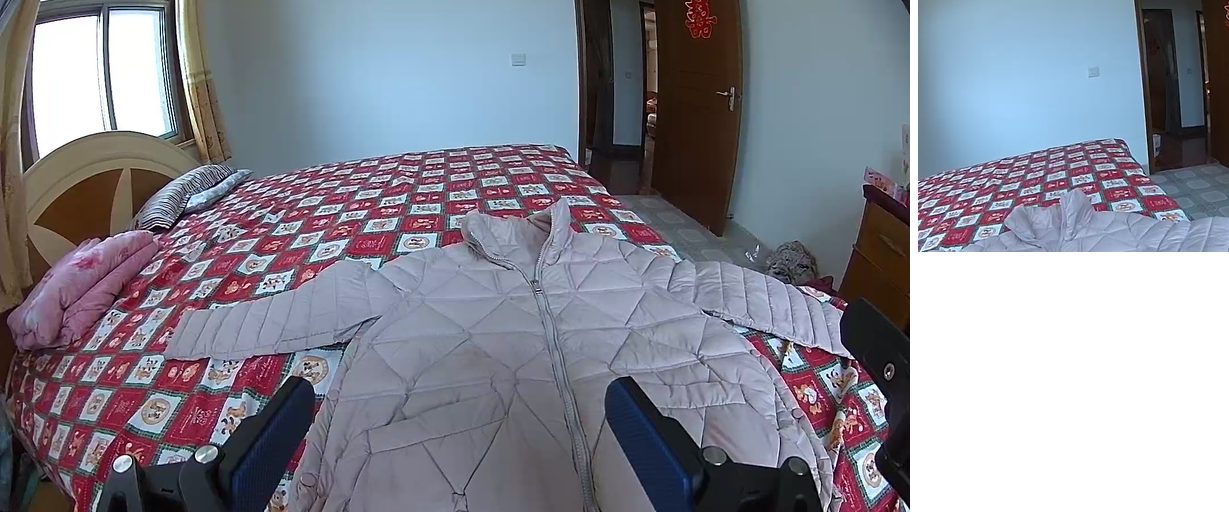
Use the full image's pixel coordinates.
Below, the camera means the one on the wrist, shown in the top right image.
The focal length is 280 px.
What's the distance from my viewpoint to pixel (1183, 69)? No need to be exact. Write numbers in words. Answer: Fourteen feet.
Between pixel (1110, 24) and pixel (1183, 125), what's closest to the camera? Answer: Pixel (1110, 24).
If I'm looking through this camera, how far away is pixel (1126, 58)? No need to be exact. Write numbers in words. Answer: Eight feet.
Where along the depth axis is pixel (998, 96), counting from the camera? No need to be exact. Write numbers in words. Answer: Eight feet.
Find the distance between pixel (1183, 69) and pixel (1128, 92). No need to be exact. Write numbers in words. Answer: Seven feet.
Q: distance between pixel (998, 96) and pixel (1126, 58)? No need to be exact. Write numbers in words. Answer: Four feet.
